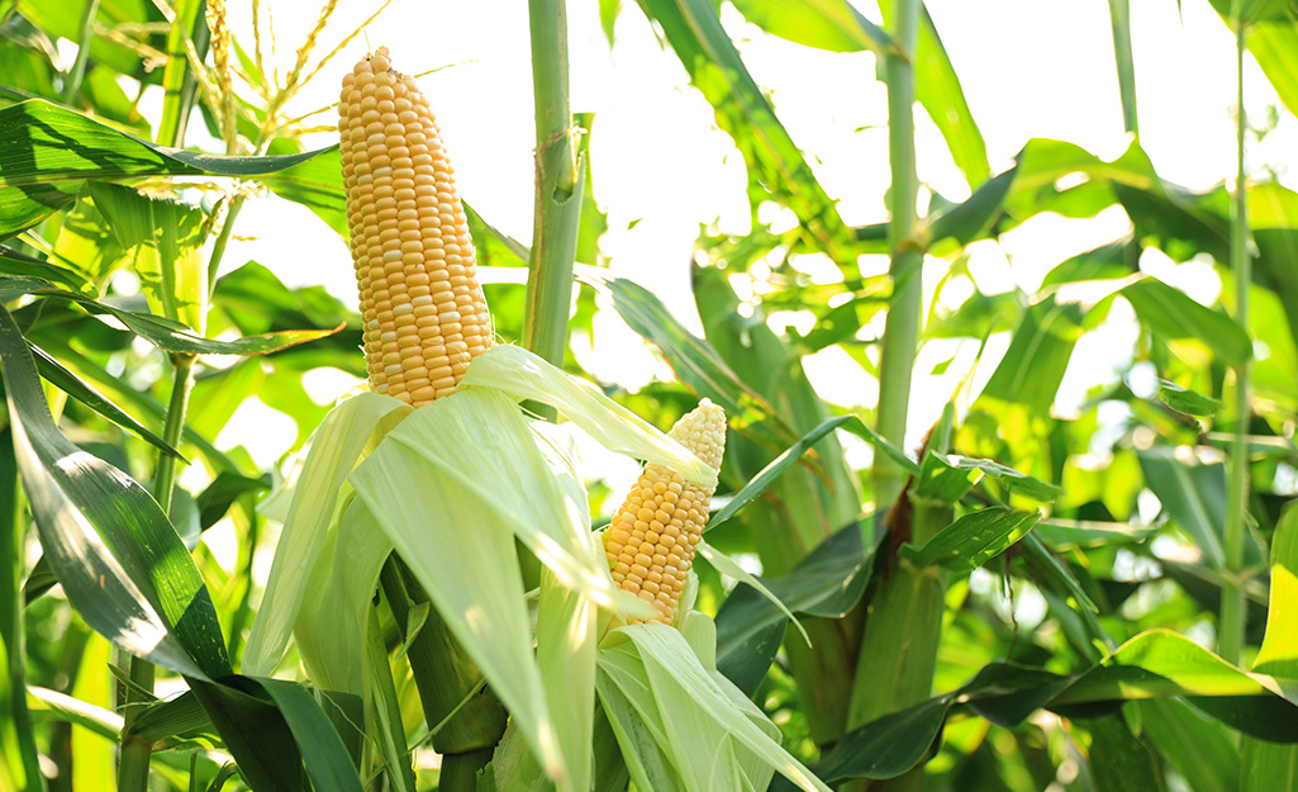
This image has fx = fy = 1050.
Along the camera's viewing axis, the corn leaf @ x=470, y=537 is thirty-four centimetres out.
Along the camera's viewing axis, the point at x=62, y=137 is forty-five centimetres out.
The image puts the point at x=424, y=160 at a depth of forty-four centimetres.
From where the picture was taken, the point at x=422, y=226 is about forty-three centimetres away.
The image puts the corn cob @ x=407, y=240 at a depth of forty-three centimetres.
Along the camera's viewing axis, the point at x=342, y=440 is forty-two centimetres out.
